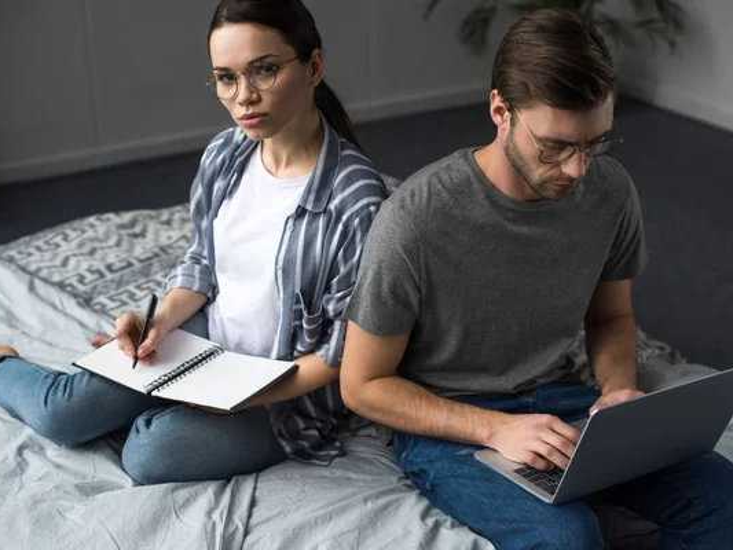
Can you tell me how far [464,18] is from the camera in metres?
4.54

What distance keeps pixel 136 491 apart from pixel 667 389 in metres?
0.81

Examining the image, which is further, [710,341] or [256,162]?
[710,341]

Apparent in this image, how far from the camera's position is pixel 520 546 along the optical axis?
1474 mm

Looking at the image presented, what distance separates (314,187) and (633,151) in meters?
2.59

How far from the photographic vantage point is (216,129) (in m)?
4.10

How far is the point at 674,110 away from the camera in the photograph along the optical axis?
14.7 feet

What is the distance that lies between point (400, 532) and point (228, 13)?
825 mm

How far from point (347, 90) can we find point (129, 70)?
0.94 metres

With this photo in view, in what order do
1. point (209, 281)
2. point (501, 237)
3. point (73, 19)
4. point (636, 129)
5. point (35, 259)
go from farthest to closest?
point (636, 129)
point (73, 19)
point (35, 259)
point (209, 281)
point (501, 237)

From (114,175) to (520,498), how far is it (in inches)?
104

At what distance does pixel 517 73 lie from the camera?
149 cm

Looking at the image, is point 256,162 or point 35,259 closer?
point 256,162

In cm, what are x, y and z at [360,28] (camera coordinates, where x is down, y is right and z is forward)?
(-98, -2, 428)

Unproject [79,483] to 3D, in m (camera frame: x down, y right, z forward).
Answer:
(0.33, -0.45, 1.71)

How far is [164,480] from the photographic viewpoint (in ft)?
5.54

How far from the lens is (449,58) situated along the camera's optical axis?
4594 mm

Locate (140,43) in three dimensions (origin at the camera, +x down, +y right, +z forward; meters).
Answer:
(-0.81, -0.79, 3.78)

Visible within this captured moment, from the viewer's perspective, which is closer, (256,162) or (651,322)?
(256,162)

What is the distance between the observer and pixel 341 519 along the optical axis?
161 centimetres

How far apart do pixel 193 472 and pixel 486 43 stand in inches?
131

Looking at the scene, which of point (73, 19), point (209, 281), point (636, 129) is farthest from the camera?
point (636, 129)

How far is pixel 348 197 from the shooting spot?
1690 millimetres
